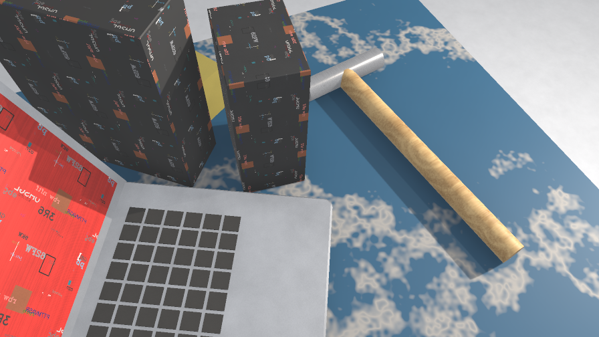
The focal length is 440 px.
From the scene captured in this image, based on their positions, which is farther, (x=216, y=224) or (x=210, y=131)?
(x=210, y=131)

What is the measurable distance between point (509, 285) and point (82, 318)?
0.385 metres

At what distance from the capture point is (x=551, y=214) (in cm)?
46.0

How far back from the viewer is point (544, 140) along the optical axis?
1.686 feet

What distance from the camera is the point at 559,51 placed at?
1.784 meters

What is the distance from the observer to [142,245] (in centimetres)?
41.9

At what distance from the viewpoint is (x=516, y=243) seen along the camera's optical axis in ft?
1.360

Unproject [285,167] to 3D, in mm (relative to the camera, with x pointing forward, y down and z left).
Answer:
(445, -1, 14)

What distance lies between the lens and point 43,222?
0.363m

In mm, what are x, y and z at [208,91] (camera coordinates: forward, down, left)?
(485, -83, 100)

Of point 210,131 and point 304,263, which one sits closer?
point 304,263

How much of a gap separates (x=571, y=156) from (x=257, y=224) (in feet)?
4.719

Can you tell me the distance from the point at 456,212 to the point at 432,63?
0.218 metres

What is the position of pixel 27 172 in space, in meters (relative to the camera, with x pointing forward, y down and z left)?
(0.355, 0.003, 0.218)

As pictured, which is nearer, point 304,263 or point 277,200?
point 304,263

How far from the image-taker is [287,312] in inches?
15.28

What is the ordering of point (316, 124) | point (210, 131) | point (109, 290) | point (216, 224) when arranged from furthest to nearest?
1. point (316, 124)
2. point (210, 131)
3. point (216, 224)
4. point (109, 290)

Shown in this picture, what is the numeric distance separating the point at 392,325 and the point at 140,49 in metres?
0.307

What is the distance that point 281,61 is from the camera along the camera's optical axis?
1.133 feet

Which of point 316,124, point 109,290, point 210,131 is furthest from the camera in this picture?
point 316,124

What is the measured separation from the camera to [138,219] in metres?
0.433

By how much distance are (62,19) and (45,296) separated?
21.5 centimetres

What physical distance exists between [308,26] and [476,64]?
0.751ft
